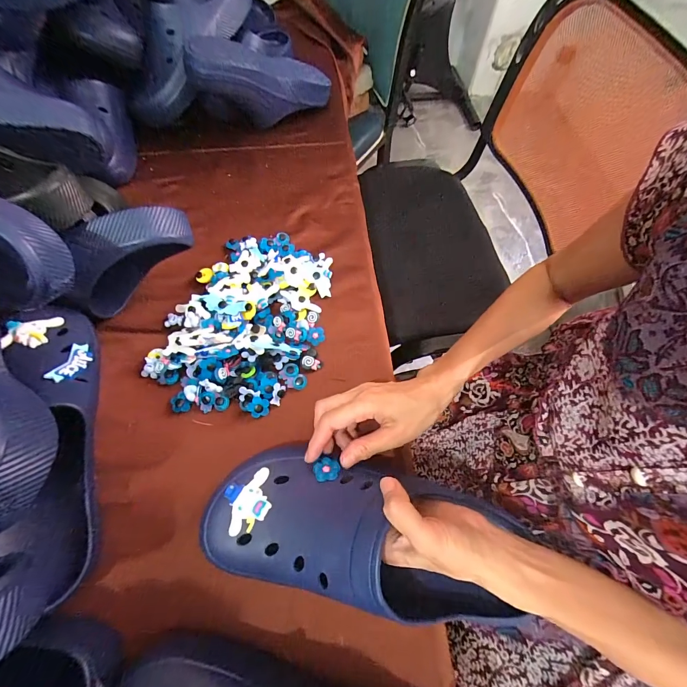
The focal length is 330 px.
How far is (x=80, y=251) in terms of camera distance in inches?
14.31

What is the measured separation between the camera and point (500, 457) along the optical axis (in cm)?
40.2

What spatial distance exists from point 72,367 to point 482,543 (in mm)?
419

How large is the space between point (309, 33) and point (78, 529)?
1064 mm

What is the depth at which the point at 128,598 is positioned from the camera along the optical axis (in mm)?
320

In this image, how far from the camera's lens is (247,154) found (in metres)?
0.604

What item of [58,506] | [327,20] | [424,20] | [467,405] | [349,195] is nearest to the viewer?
[58,506]

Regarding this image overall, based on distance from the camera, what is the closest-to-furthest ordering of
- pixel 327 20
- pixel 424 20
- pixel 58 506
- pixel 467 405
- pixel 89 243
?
pixel 58 506
pixel 89 243
pixel 467 405
pixel 327 20
pixel 424 20

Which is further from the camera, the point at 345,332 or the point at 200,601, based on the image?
the point at 345,332

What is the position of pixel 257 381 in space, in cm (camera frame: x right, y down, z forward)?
(-10.5, 4.6, 40.2)

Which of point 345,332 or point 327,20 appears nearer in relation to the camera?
point 345,332

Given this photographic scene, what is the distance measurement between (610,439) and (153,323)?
20.69 inches

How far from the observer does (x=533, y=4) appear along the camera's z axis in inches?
57.34

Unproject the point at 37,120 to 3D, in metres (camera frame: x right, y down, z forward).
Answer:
(-0.342, -0.249, 0.368)

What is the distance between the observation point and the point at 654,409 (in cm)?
22.4

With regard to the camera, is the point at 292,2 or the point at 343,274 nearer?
the point at 343,274

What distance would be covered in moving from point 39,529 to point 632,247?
56.5cm

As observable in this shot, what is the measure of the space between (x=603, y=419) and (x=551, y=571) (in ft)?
0.416

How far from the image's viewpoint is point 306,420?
394 mm

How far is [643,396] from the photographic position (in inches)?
9.05

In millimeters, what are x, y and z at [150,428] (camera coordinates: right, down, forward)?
(-232, 103, 397)

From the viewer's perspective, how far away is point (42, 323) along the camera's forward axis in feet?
1.200

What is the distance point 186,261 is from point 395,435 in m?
0.407
